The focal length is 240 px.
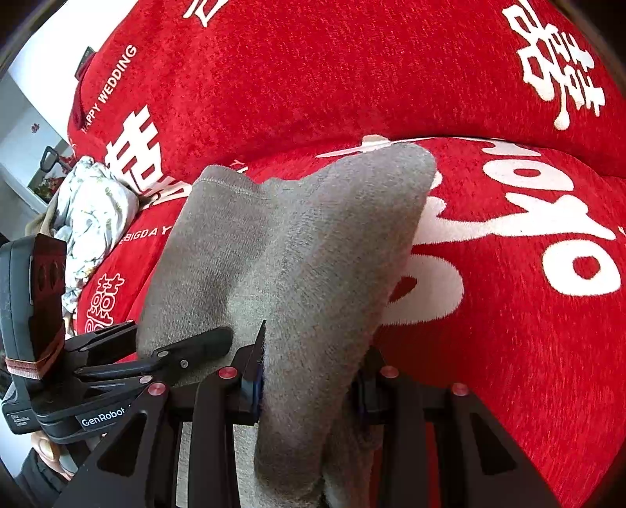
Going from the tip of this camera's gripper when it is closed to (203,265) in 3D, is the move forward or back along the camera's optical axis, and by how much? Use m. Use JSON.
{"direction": "forward", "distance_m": 0.030}

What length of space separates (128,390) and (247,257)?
11.9cm

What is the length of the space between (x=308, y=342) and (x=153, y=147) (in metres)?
0.594

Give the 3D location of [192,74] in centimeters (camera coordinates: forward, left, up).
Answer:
(27.6, 19.5, 32.8)

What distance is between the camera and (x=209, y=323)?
142 mm

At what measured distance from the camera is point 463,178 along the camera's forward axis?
8.17 inches

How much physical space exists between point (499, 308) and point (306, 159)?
0.323 meters

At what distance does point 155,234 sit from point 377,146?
0.485 meters

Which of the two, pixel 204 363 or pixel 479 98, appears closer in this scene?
pixel 204 363

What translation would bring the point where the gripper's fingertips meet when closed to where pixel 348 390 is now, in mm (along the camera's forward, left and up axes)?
(-55, -13, -7)

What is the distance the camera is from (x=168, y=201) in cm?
54.9

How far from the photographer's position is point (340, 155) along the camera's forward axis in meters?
0.318

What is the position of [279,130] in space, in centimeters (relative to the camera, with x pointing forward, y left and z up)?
(31.1, 3.9, 20.0)

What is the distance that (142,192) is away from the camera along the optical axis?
0.551 metres

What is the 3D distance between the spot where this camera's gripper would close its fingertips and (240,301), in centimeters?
5.1

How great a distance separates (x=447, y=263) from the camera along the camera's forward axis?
160 mm

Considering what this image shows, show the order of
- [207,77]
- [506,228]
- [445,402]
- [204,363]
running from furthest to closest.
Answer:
[207,77], [506,228], [204,363], [445,402]

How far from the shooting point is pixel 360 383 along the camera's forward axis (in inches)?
2.87

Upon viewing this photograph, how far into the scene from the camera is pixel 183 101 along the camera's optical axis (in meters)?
0.318

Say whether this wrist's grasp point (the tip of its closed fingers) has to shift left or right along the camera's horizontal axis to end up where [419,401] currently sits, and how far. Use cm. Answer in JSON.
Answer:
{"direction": "right", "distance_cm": 3.4}

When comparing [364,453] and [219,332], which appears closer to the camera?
[364,453]

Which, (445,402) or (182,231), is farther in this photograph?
(182,231)

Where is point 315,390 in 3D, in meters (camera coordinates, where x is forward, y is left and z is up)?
(0.071, -0.003, -0.040)

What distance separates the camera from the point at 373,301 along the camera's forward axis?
0.077m

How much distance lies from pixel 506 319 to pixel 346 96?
0.931 ft

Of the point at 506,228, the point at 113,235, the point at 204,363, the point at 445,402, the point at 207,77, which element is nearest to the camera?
the point at 445,402

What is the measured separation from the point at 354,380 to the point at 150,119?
61.3 centimetres
